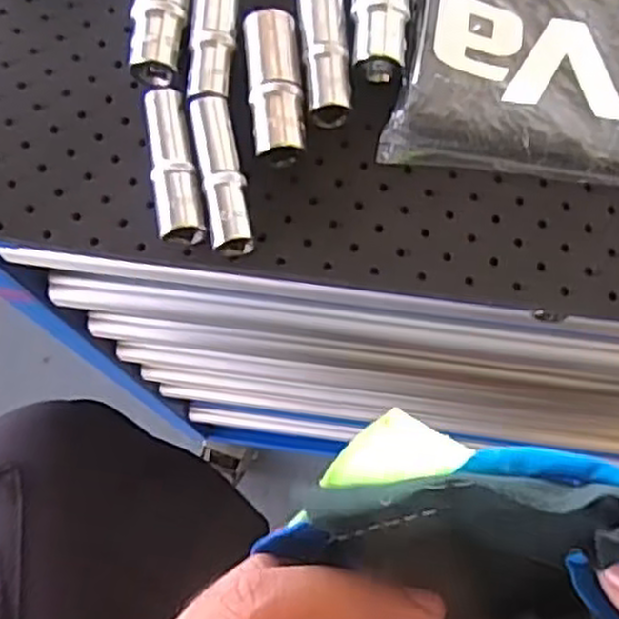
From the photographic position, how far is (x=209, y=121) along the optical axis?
1.209ft

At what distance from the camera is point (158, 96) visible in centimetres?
37.5

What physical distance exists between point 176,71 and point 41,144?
76 mm

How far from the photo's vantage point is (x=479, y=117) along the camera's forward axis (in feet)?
1.176

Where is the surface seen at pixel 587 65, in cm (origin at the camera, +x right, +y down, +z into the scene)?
(14.3, -12.6, 37.6)

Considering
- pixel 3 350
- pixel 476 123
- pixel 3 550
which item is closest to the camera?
pixel 476 123

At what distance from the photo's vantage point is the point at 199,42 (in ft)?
1.243

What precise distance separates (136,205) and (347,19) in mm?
142

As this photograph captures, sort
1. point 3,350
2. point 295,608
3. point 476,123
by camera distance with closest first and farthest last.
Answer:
1. point 295,608
2. point 476,123
3. point 3,350

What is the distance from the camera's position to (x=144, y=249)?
367mm

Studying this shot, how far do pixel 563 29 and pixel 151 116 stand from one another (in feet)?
0.708

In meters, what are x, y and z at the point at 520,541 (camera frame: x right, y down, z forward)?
(0.055, 0.060, 0.197)

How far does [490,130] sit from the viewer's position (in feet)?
1.175

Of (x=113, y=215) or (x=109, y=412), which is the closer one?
(x=113, y=215)

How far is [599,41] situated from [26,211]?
0.302 metres

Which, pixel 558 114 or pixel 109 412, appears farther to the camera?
pixel 109 412

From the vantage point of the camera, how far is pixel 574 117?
0.362 m

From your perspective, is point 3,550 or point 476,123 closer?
point 476,123

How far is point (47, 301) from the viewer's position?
1.682 ft

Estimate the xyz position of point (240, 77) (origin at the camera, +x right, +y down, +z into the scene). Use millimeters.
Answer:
(-34, -116, 374)

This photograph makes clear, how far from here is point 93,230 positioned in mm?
370

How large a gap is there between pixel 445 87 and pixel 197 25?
130 mm

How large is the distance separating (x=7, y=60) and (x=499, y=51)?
256 mm
